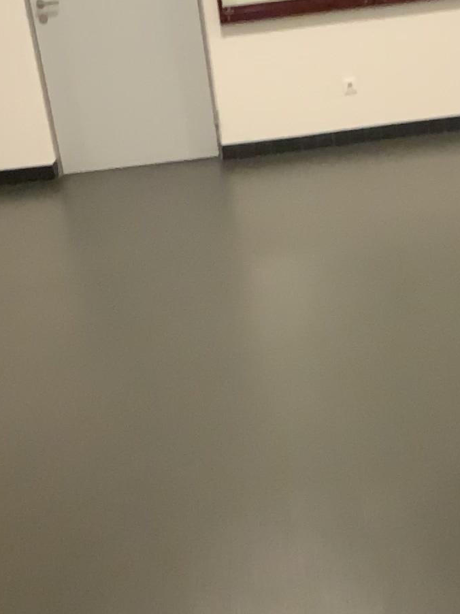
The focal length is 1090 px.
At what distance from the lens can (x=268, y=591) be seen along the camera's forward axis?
2.36 m

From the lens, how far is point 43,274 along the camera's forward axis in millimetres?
4764

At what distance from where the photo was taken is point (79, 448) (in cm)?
315

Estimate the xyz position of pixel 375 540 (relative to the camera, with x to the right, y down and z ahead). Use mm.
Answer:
(335, 537, 2488)

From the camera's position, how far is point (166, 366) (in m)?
3.63

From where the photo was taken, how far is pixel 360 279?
4.17 metres

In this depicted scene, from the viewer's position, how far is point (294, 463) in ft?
9.48

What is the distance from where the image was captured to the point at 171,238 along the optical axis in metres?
5.01

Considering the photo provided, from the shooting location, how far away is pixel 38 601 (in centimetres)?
244

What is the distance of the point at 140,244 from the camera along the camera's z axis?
197 inches

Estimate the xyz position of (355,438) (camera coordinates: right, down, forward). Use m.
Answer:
(0.34, 0.36, 2.98)
